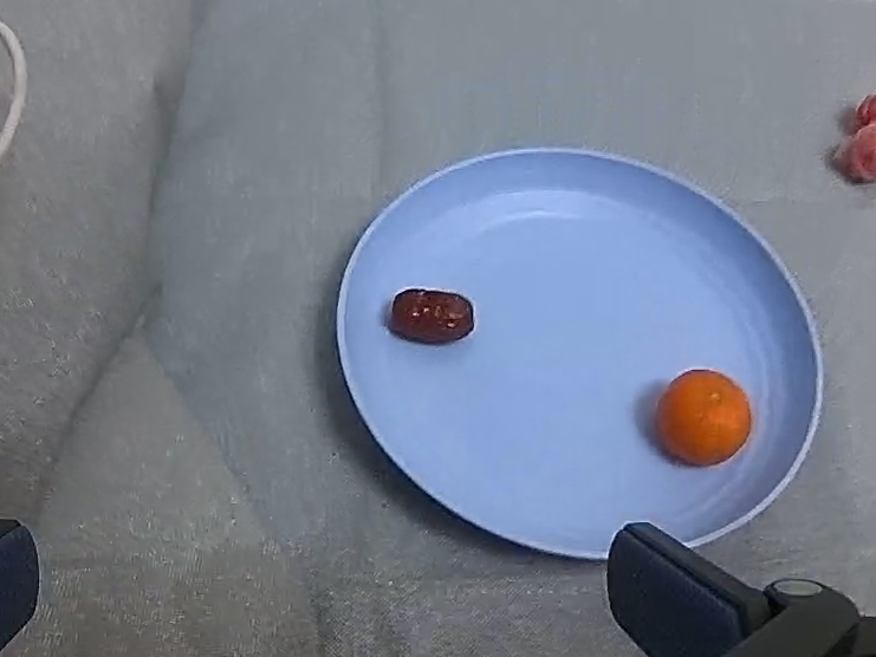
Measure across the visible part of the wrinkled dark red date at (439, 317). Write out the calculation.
Physical span ≈ 3.2 cm
Edges: (390, 311), (473, 322)
Span in pixels = √((473 − 390)² + (322 − 311)²) = 84 px
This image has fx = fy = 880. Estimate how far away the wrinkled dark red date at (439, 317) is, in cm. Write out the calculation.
Depth = focal length × physical span ÷ span in pixels = 880 × 3.2 ÷ 84 = 33.5 cm
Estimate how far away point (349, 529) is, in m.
0.304
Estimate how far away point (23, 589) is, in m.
0.128
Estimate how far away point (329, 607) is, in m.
0.286
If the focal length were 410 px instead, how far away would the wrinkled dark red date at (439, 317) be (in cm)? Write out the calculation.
Depth = focal length × physical span ÷ span in pixels = 410 × 3.2 ÷ 84 = 15.6 cm
